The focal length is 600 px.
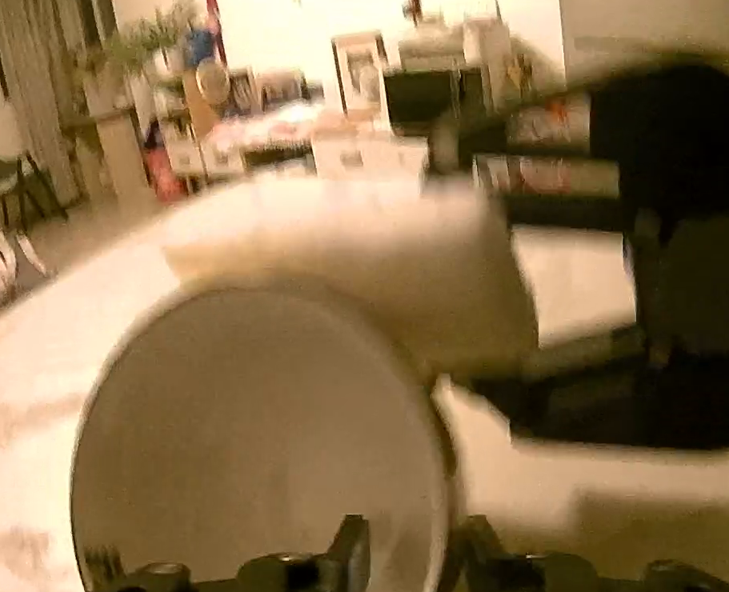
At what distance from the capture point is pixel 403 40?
3357mm

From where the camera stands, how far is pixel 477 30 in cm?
304.5

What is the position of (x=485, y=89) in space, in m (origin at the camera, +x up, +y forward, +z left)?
(1.114, 3.016, -0.608)

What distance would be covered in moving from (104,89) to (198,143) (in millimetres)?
1197

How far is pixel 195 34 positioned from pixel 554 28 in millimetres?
2242

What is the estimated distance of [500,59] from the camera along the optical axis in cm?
311.2

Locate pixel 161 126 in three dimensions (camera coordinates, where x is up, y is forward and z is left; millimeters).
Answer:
(1208, 3875, 1391)

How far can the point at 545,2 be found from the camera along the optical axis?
9.946ft

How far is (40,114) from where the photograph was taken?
4059mm

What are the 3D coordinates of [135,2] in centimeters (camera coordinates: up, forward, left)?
(220.7, 381.1, 167.4)

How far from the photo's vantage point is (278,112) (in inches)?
144.57

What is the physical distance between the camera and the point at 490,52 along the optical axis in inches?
120.54

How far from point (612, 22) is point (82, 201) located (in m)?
3.911

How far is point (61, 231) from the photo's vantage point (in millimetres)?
3841

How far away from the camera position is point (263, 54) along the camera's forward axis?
3771mm
